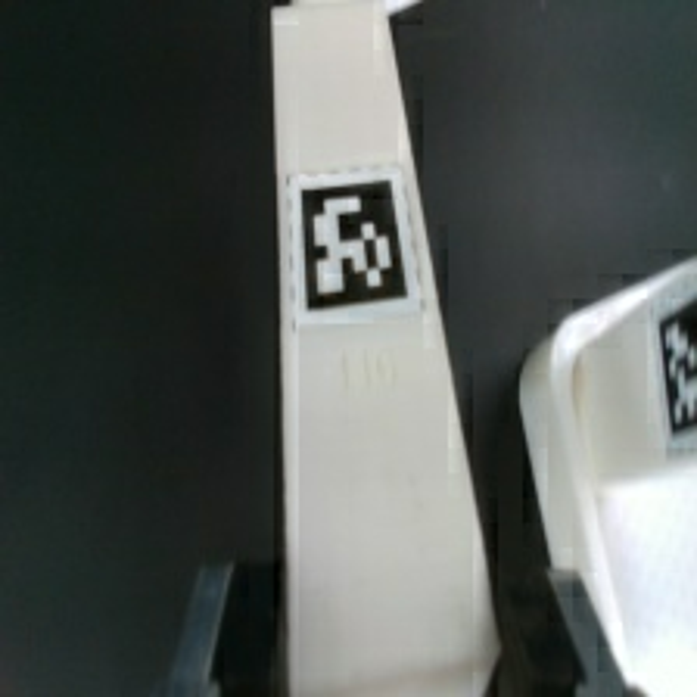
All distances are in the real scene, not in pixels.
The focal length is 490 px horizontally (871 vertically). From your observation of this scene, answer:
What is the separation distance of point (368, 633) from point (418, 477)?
18 millimetres

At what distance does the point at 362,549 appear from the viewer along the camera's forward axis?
84 millimetres

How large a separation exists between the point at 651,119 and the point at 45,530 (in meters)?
0.290

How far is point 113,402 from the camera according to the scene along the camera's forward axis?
0.203 meters

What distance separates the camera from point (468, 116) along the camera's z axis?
23.4 cm

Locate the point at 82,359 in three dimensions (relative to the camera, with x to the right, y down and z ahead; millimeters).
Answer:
(-112, 4, 204)

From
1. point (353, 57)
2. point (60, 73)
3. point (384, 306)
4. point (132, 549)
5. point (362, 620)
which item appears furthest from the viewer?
point (60, 73)

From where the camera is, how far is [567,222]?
0.230 meters

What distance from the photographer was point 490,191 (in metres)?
0.229

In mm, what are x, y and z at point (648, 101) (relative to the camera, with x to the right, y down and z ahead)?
(145, -67, 243)

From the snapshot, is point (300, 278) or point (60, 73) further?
point (60, 73)

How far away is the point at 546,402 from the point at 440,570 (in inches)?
5.21

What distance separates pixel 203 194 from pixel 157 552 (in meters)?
0.088

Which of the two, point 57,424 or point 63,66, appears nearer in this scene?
point 57,424

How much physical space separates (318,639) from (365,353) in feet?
0.107

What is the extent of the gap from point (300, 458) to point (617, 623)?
15.0 cm

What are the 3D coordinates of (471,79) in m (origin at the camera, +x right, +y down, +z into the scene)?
(0.057, -0.071, 0.236)

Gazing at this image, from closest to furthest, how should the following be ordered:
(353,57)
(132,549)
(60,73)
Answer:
(353,57), (132,549), (60,73)

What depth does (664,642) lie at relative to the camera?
204mm

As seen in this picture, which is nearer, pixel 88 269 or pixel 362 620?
pixel 362 620

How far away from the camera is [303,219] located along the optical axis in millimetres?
110

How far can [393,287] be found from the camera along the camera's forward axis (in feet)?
0.340

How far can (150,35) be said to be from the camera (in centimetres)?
22.7
